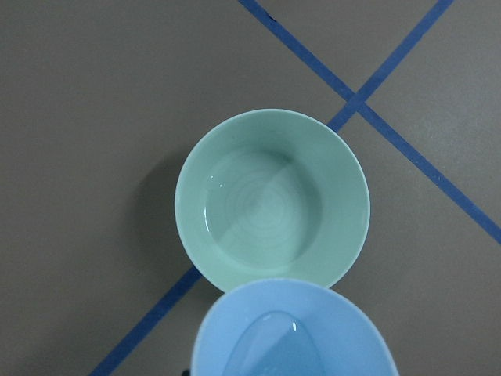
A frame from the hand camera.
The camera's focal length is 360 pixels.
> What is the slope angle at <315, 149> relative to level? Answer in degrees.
68
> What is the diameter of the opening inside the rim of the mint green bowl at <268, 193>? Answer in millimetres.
112
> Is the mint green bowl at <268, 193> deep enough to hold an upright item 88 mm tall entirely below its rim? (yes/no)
No.
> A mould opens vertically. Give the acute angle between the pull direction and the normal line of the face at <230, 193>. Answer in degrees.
4
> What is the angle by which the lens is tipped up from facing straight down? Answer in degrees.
9
